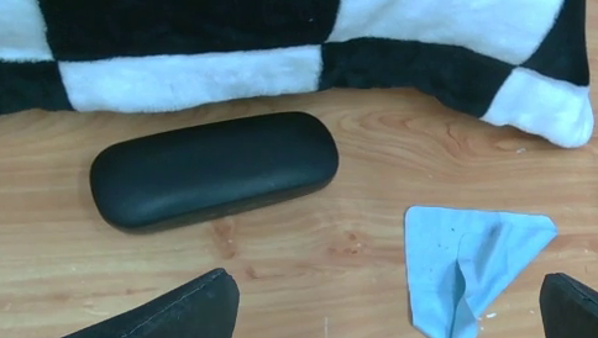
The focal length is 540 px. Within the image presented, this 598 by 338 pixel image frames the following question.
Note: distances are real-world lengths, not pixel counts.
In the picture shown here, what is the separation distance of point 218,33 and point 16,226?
0.577ft

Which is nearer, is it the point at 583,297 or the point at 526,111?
the point at 583,297

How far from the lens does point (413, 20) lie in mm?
337

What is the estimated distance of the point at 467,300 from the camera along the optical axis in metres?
0.37

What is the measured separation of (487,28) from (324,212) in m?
0.17

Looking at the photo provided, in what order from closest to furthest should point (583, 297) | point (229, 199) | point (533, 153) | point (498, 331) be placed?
point (583, 297) → point (229, 199) → point (498, 331) → point (533, 153)

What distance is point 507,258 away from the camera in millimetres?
407

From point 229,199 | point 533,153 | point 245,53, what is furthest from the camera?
point 533,153

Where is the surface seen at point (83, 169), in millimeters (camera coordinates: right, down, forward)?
(-139, 1, 378)

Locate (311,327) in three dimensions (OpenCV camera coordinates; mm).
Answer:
(9, 110, 365)

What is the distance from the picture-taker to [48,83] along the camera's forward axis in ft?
1.04

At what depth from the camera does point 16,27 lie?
0.940 ft

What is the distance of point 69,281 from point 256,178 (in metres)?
0.13

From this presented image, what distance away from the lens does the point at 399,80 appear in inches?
15.33

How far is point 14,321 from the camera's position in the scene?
1.107 feet

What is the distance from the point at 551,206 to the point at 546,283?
13.31 inches

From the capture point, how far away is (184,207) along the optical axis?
1.138 ft

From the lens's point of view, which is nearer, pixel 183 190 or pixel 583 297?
pixel 583 297

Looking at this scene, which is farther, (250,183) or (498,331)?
(498,331)

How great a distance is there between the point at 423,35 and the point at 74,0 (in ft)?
0.66

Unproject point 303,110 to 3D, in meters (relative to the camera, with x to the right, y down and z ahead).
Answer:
(0.005, -0.045, 0.426)

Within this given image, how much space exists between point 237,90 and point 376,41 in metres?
0.10

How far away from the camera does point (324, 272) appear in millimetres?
381
